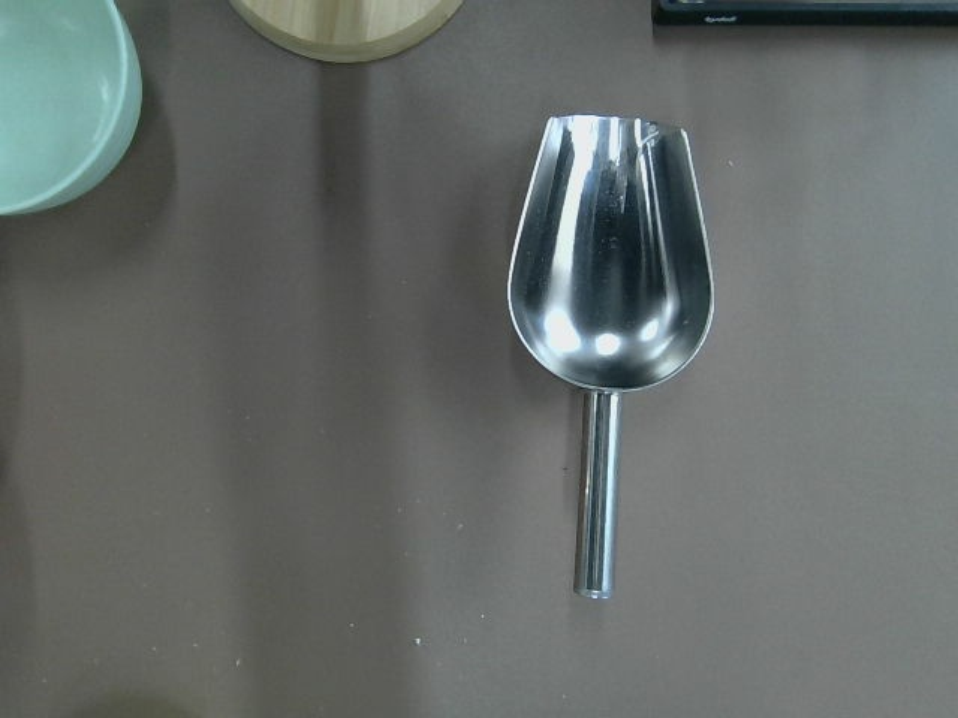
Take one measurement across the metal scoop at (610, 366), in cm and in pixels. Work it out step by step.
True span ≈ 23.4 cm
Edge pixels: (610, 117), (610, 591)
Span in pixels = 591 - 117 = 474 px
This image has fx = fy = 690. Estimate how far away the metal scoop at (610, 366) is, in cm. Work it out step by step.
Depth = focal length * true span / span in pixels = 690 * 23.4 / 474 = 34.1 cm
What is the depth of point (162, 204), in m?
0.367
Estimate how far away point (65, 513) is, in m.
0.370
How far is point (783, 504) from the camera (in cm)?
36.7
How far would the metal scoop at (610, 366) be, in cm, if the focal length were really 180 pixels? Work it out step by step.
Depth = focal length * true span / span in pixels = 180 * 23.4 / 474 = 8.9 cm
